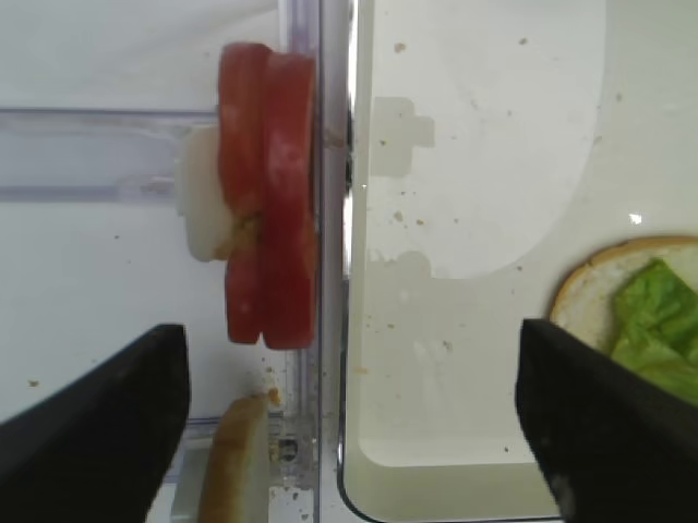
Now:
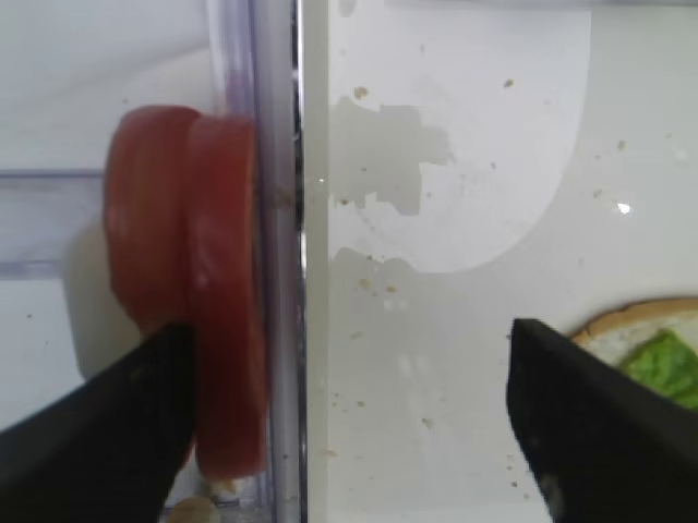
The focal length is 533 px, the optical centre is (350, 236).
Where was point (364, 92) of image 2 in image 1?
[402, 47]
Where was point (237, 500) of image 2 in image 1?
[280, 412]
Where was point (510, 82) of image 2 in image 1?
[526, 40]
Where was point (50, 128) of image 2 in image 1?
[146, 74]
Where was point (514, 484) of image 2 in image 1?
hidden
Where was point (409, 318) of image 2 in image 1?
[434, 249]
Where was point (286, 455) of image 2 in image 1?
[325, 373]
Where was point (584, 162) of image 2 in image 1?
[586, 112]
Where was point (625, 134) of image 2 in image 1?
[621, 88]
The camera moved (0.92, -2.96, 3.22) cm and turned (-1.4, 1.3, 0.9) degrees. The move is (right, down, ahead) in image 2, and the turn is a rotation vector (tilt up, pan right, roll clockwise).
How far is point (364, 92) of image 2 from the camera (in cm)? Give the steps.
In image 1: (402, 47)
Lens distortion: small
Corrected for the turn = (402, 47) rotated by (1.4, -1.3, -0.9) degrees = (387, 32)
Parallax in y = 32 - 92 = -60 px
Pixels from centre = 32 - 236 = -204 px
Depth = (focal length * move down - pixels from centre * move ahead) / parallax = (533 * (-2.96) - (-204) * 3.22) / (-60) = (-1577.68 - (-656.88)) / (-60) = -920.8 / (-60) = 15.3 cm
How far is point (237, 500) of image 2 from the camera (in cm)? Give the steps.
In image 1: (280, 412)
Lens distortion: small
Corrected for the turn = (280, 412) rotated by (1.4, -1.3, -0.9) degrees = (271, 399)
Parallax in y = 399 - 500 = -101 px
Pixels from centre = 399 - 236 = 163 px
Depth = (focal length * move down - pixels from centre * move ahead) / parallax = (533 * (-2.96) - 163 * 3.22) / (-101) = (-1577.68 - 524.86) / (-101) = -2102.54 / (-101) = 20.8 cm
